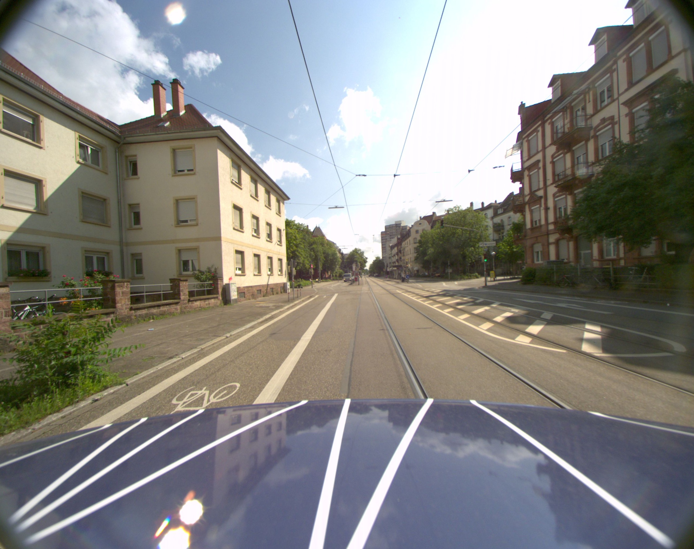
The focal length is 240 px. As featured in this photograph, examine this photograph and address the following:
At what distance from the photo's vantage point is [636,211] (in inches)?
404

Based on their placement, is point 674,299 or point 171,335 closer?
point 171,335

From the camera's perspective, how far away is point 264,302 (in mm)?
17038

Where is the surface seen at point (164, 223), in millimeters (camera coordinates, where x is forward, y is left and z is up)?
(14487, 10928, 3160)

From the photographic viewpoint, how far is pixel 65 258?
1169 centimetres

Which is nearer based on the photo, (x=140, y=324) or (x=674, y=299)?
(x=140, y=324)

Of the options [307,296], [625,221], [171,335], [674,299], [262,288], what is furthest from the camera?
[307,296]

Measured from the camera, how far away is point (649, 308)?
8612 millimetres

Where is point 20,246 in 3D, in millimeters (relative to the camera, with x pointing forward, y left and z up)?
(10190, 13697, 1285)

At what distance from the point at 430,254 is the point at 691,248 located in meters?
42.8

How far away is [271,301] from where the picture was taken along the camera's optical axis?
17417 mm

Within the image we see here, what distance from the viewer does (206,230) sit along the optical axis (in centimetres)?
1430

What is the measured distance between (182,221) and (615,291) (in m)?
24.2

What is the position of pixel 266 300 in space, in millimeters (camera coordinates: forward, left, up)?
(18390, 6201, -1721)

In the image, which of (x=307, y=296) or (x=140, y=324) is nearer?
(x=140, y=324)

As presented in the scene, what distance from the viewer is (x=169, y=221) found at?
1447 centimetres

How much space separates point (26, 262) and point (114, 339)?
1240cm

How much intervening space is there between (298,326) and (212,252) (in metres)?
10.1

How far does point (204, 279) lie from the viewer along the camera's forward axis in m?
13.6

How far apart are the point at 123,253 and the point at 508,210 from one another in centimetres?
7260

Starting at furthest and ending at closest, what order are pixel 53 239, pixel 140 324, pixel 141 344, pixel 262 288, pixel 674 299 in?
1. pixel 262 288
2. pixel 53 239
3. pixel 674 299
4. pixel 140 324
5. pixel 141 344

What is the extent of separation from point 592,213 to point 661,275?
13.6 ft

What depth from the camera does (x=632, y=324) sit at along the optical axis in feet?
21.2
